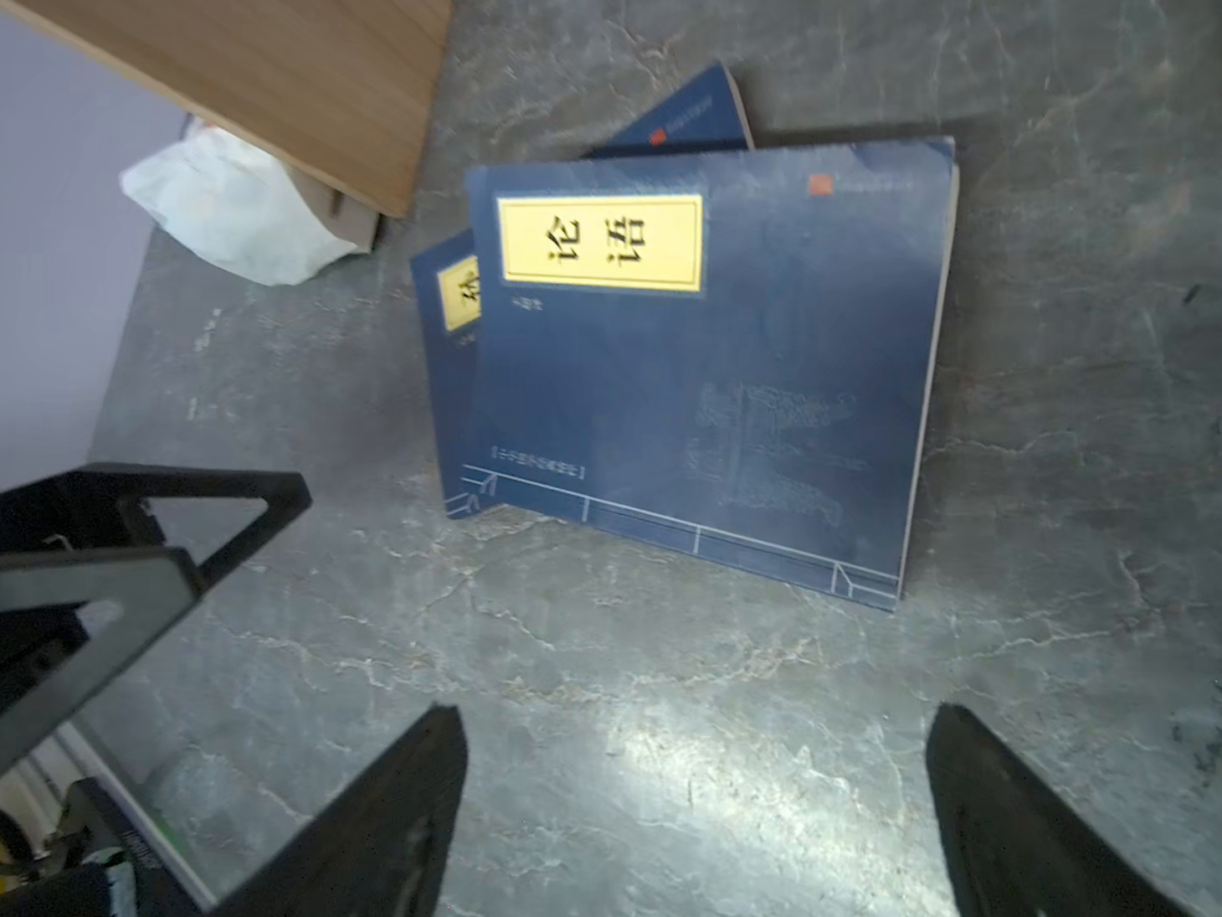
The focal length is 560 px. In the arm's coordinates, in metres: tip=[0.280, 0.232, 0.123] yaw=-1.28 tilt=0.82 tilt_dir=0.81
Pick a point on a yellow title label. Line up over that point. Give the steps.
Yellow title label: at (603, 244)
Going straight down, the gripper lands at: (838, 645)
Offset right in the image: about -0.071 m
Offset up in the image: about 0.134 m
Image right, in the arm's axes = (cos(yaw), sin(yaw)) = (cos(-1.28), sin(-1.28)) = (0.287, -0.958)
Image up, in the arm's axes = (-sin(yaw), cos(yaw)) = (0.958, 0.287)
Move = offset right * image right + offset up * image up = -0.071 * (0.287, -0.958) + 0.134 * (0.958, 0.287) = (0.108, 0.106) m
Target = tip + move = (0.280, 0.232) + (0.108, 0.106) = (0.388, 0.338) m
Length of the move = sqrt(0.108^2 + 0.106^2) = 0.151 m
Lined up already (within 0.02 m)? 0.151 >= 0.02, so no
